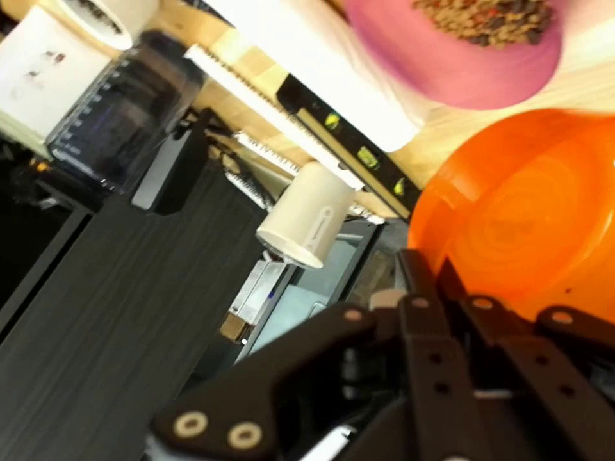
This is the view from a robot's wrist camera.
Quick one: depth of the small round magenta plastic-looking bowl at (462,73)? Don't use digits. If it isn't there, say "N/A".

thirty centimetres

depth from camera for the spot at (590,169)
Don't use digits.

eighteen centimetres

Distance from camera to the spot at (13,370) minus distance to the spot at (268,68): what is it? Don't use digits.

fifty-eight centimetres

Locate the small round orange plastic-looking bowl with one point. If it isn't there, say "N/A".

(596,211)

